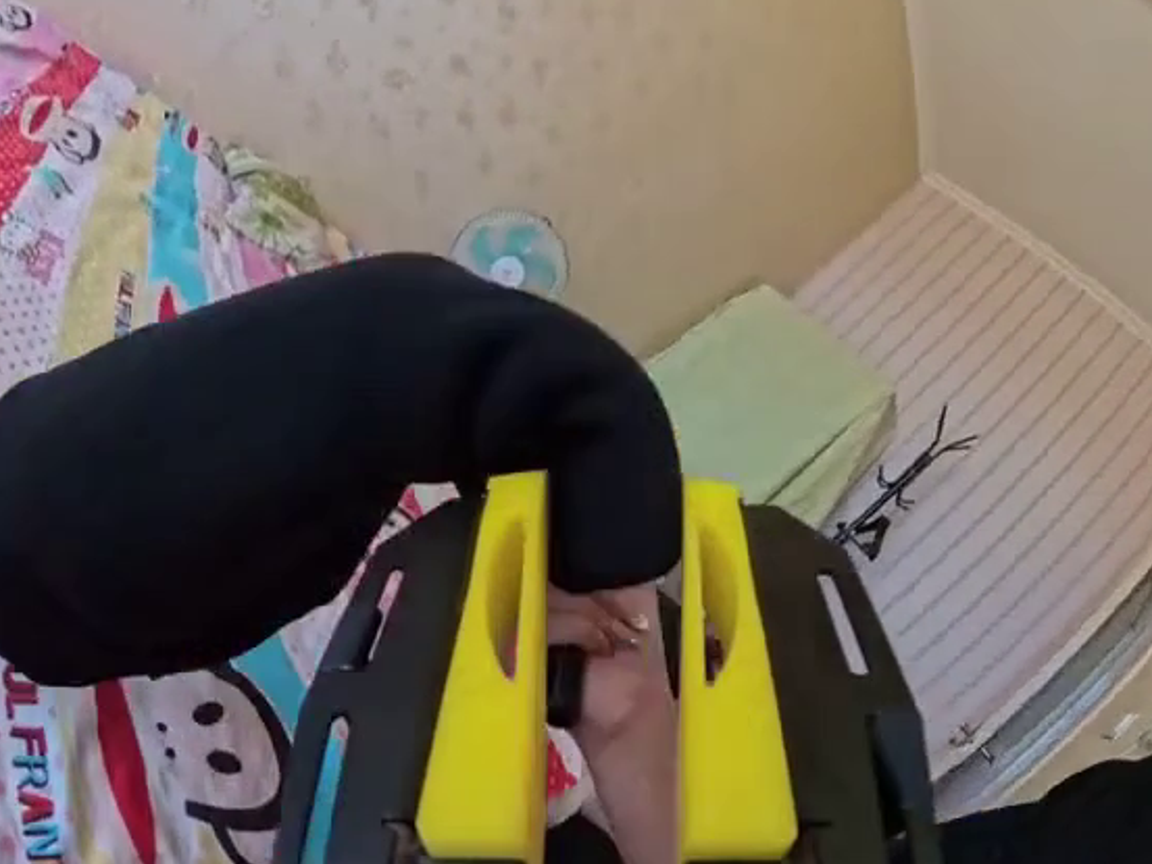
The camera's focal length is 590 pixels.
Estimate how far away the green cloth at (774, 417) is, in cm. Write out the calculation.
True size: about 113.4 cm
Edge pixels: (677, 340), (855, 481)
Size in pixels = sqrt((855 - 677)^2 + (481 - 340)^2) = 227 px
Depth = focal length * true size / size in pixels = 590 * 113.4 / 227 = 294.7 cm
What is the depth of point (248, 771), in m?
0.367
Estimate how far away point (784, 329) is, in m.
2.839
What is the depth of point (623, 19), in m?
1.661
